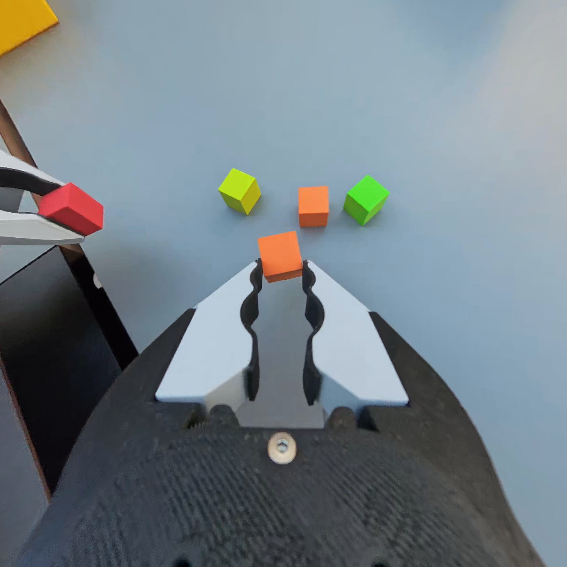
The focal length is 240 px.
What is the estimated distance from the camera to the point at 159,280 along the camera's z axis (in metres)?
0.227

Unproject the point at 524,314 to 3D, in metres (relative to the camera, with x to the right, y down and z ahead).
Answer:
(0.188, 0.025, 0.186)

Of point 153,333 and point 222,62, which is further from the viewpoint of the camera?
point 222,62

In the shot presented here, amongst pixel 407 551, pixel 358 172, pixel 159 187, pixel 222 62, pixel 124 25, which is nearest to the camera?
pixel 407 551

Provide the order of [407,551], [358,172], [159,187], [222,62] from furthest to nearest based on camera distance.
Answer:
[222,62], [159,187], [358,172], [407,551]

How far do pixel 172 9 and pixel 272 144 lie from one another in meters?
0.271

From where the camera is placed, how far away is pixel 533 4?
255mm

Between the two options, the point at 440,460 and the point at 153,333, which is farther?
the point at 153,333

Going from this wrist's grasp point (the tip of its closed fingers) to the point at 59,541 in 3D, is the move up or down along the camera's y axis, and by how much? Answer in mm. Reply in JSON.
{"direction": "down", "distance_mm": 59}

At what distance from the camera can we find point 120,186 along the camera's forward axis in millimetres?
259

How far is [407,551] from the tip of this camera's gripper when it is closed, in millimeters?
130

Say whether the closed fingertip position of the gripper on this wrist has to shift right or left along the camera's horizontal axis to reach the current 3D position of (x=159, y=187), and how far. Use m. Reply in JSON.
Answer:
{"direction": "left", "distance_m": 0.132}

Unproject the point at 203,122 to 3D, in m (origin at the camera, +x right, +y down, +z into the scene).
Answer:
(-0.091, -0.182, 0.268)

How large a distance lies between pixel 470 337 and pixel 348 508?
19.8cm

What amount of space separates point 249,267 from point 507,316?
207 mm

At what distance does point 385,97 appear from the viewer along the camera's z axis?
0.249m

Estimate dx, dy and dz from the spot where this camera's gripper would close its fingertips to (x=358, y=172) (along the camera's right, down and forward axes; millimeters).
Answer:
(73, -94, 80)

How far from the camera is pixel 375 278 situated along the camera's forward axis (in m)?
0.206

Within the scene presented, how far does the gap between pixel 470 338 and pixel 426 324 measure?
33 millimetres

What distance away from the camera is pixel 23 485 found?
0.195 m

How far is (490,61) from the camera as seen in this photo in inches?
9.65

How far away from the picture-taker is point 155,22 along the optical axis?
1.039 ft

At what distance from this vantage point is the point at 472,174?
0.717 feet

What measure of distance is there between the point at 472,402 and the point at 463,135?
9.39 inches

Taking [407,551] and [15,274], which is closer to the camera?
[407,551]

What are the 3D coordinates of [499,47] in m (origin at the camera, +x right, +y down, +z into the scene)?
(0.225, -0.246, 0.248)

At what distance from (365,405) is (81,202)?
0.216 metres
